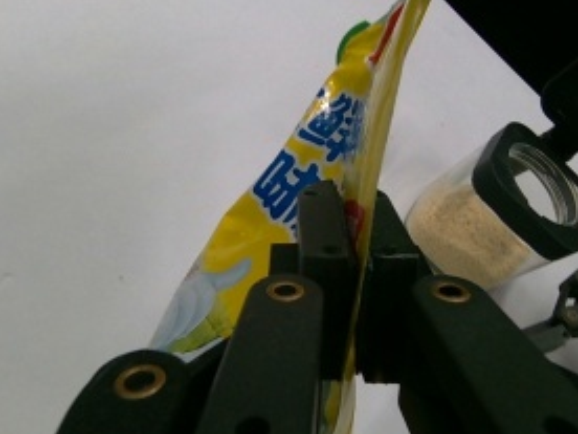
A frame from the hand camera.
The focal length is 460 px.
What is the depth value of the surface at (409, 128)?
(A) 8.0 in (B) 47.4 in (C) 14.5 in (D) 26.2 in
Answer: (C)
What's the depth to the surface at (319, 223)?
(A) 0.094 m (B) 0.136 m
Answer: (A)
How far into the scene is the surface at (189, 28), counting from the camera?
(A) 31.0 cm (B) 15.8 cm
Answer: (A)
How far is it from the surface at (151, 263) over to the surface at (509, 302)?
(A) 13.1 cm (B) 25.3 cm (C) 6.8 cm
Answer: (B)
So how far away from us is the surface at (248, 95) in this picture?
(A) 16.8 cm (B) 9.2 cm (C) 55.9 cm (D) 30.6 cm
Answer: (D)
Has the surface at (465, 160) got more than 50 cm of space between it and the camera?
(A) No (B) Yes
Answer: (A)
